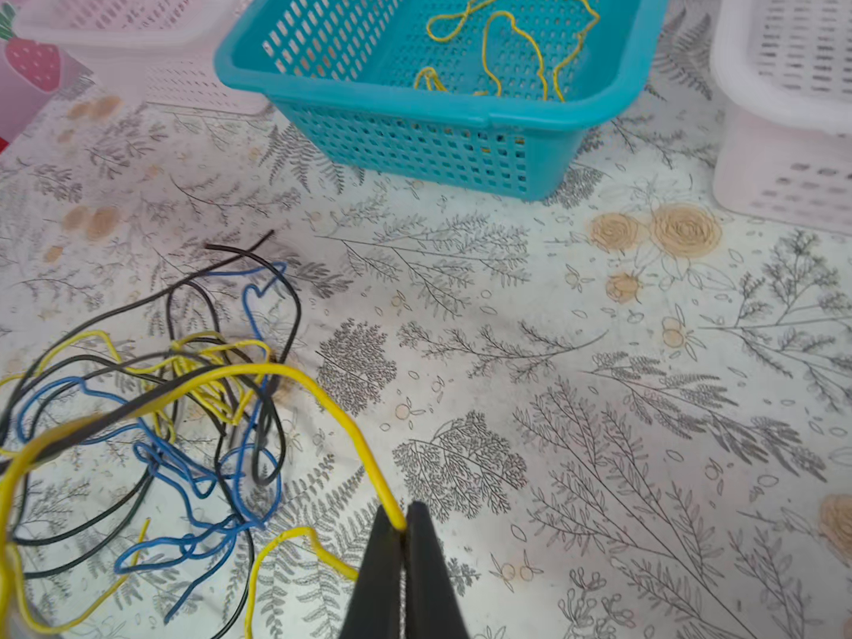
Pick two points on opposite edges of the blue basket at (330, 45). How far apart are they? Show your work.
Real size ~ 24.4 cm
Opposite edges: (219, 76), (647, 76)
Apparent size = 647 - 219 = 428 px
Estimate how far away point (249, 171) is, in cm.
37.3
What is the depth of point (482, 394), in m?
0.24
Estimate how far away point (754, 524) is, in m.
0.19
